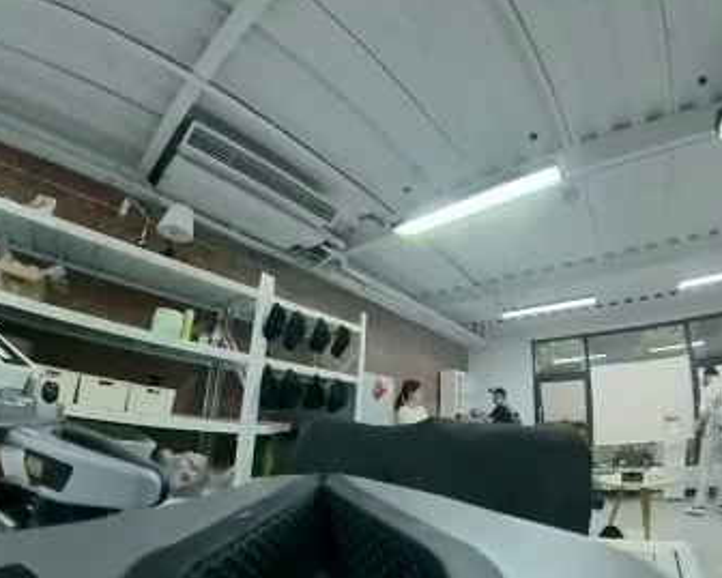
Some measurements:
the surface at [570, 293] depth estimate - 4.33 m
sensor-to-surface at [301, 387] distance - 2.14 m
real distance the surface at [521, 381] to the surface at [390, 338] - 3.16 m
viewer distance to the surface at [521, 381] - 5.77 m
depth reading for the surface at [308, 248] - 3.20 m
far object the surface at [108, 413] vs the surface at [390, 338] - The surface at [390, 338]
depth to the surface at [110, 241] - 1.45 m
